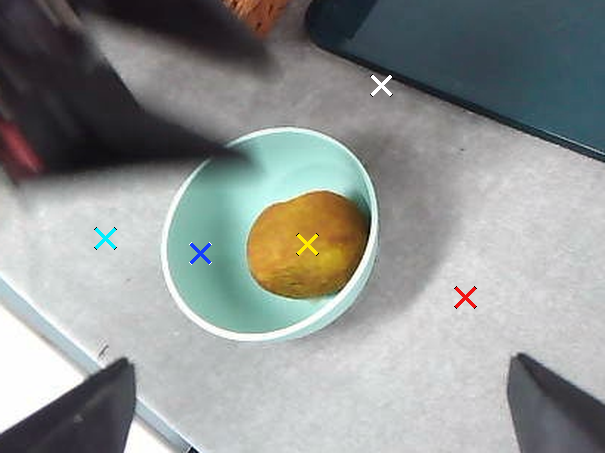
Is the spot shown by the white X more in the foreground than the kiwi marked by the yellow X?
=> No
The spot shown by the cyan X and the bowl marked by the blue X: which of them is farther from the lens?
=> spot shown by the cyan X
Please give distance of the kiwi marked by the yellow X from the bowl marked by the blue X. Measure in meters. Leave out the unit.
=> 0.075
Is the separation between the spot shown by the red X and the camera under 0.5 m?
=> Yes
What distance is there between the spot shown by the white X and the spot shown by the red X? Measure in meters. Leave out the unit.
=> 0.152
